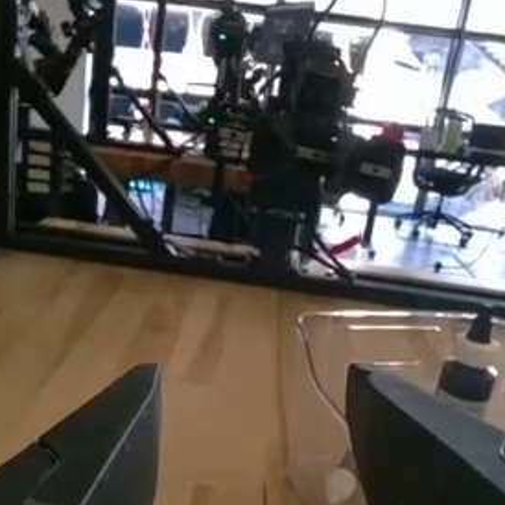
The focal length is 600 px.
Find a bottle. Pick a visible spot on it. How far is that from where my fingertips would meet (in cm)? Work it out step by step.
Where the fingertips would meet: pixel (266, 397), depth ≈ 10.9 cm
Bottle: pixel (467, 378), depth ≈ 39.5 cm
Ahead = object depth − fingertip depth = 39.5 − 10.9 = 28.6 cm
Right of the fingertips ≈ 16.0 cm
Down from the fingertips ≈ 3.7 cm
Total distance = √(ahead² + right² + down²) = √(28.6² + 16.0² + 3.7²) = 33.0 cm
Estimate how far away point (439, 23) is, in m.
3.85
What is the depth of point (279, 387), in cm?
51.4
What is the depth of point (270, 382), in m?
0.52
